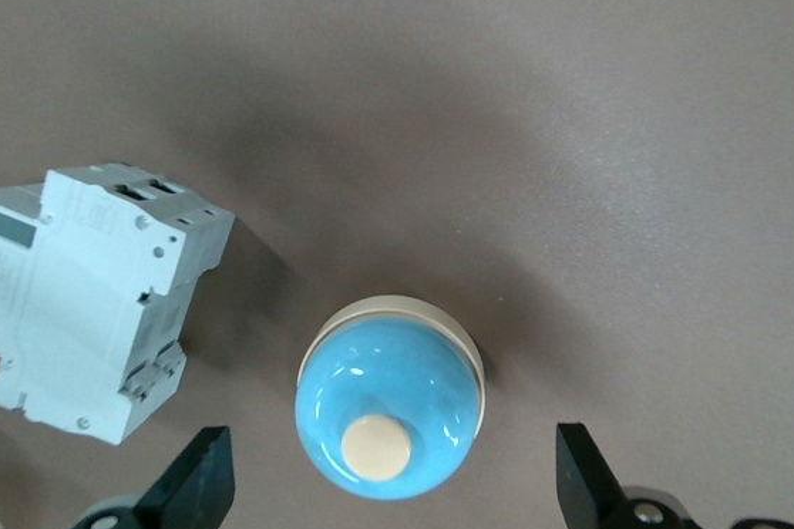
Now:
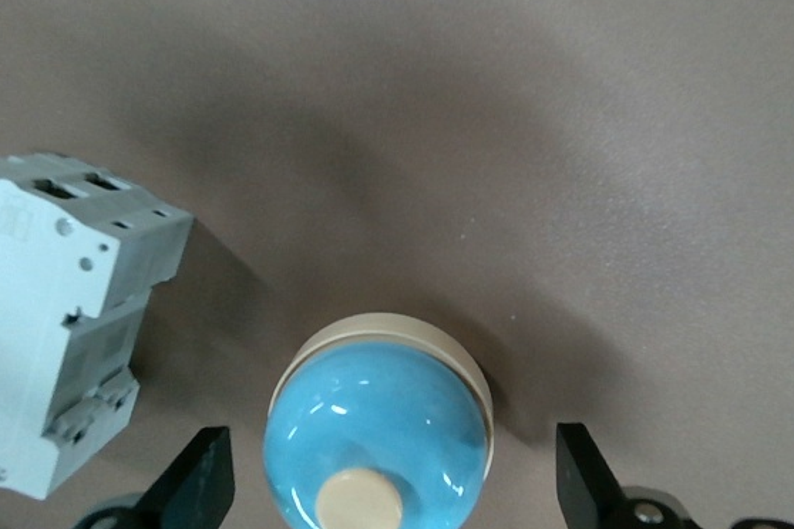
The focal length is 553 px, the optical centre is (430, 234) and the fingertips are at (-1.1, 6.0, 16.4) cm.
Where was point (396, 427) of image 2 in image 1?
[405, 385]
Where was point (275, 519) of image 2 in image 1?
[303, 467]
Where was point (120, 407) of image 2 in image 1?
[172, 375]
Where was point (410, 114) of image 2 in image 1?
[415, 130]
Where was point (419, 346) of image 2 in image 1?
[423, 321]
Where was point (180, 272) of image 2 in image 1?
[222, 262]
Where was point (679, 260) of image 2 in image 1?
[637, 251]
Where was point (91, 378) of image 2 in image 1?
[153, 348]
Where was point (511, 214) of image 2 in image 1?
[498, 212]
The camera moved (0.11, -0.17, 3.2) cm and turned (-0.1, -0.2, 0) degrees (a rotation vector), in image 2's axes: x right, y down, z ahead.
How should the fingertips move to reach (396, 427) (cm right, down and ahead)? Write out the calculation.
In image 1: (405, 385)
Lens distortion: small
With the camera's turn undone = (405, 385) rotated by (0.1, 0.2, 0) degrees = (407, 384)
Shift in y = 384 - 427 = -43 px
Pixels from centre = 384 - 234 = 150 px
Depth = (focal length × move down - pixels from centre × move ahead) / shift = (553 × (-0.17) - 150 × 3.2) / (-43) = (-94.01 - 480) / (-43) = -574.01 / (-43) = 13.3 cm
Right of the camera = (x - centre x) × depth / focal length = (396 - 430) × 13.3 / 553 = -0.8 cm
Down from the camera = (y - centre y) × depth / focal length = (427 - 234) × 13.3 / 553 = 4.6 cm
From the fingertips = (right, down, depth) - fingertips = (-0.8, 4.6, 13.3) - (-1.1, 6.0, 16.4) = (0.3, -1.4, -3.1) cm
Between the fingers? maybe
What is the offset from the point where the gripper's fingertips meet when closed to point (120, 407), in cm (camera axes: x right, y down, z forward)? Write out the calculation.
In image 1: (172, 375)
Lens distortion: small
With the camera's turn undone = (172, 375) rotated by (0.1, 0.2, 0) degrees = (174, 374)
Shift in x = 174 - 120 = 54 px
Pixels from centre = 174 - 430 = -256 px
Depth = (focal length × move right - pixels from centre × move ahead) / shift = (553 × 0.11 - (-256) × 3.2) / 54 = (60.83 - (-819.2)) / 54 = 880.03 / 54 = 16.3 cm
Right of the camera = (x - centre x) × depth / focal length = (120 - 430) × 16.3 / 553 = -9.1 cm
Down from the camera = (y - centre y) × depth / focal length = (407 - 234) × 16.3 / 553 = 5.1 cm
From the fingertips = (right, down, depth) - fingertips = (-9.1, 5.1, 16.3) - (-1.1, 6.0, 16.4) = (-8.0, -0.9, -0.1) cm
Between the fingers? no
